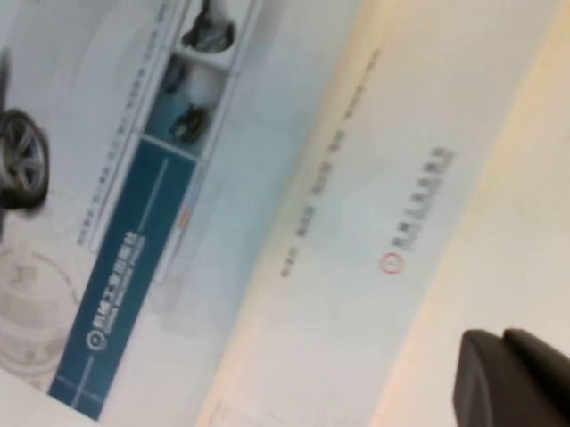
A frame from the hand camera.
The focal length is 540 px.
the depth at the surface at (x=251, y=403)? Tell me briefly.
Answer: The surface at (x=251, y=403) sits about 18.4 cm away.
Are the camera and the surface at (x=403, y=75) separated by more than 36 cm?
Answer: No
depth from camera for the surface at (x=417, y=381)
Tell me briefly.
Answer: It's 17.4 cm away.
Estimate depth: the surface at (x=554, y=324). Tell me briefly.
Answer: Its depth is about 16.2 cm.
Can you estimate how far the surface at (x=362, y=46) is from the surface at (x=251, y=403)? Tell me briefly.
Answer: Roughly 12.2 cm.
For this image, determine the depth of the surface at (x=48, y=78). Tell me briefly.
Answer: Roughly 18.6 cm from the viewpoint.
